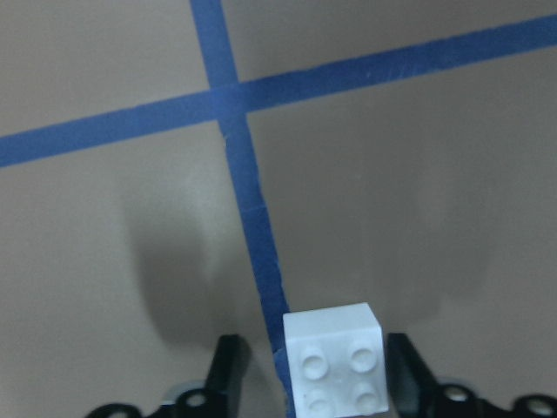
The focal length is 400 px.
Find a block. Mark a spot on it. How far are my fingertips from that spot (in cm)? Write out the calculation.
Where the fingertips would meet: at (312, 355), depth ≈ 16.0 cm
Block: at (333, 343), depth ≈ 13.5 cm
Ahead = object depth - fingertip depth = 13.5 - 16.0 = -2.5 cm
Right of the fingertips ≈ 0.5 cm
Down from the fingertips ≈ -1.3 cm
Straight-line distance = sqrt(ahead^2 + right^2 + down^2) = sqrt((-2.5)^2 + 0.5^2 + (-1.3)^2) = 2.9 cm
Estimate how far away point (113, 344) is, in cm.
15.3
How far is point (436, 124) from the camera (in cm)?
13.9
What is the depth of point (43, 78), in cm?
13.3
